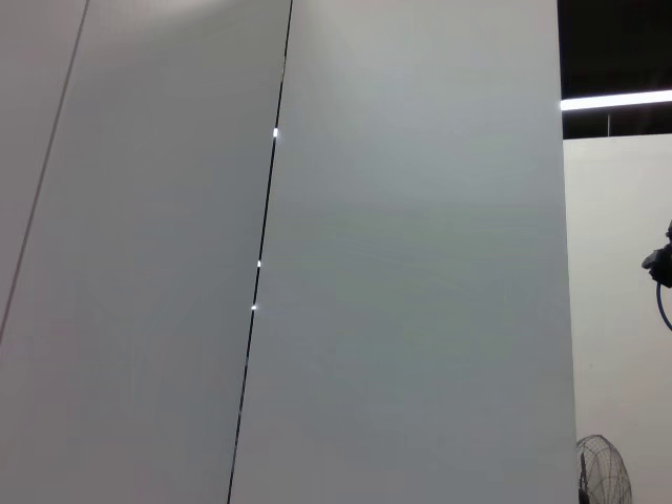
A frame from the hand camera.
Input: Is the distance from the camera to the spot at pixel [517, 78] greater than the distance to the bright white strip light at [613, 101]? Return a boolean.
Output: false
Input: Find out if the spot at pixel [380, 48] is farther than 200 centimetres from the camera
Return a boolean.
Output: false
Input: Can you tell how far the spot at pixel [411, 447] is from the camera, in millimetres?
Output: 768 millimetres
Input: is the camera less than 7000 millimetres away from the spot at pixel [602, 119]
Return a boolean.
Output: true
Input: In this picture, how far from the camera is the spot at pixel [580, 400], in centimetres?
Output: 249.6 centimetres
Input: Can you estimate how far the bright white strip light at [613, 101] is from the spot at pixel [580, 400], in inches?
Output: 69.8 inches
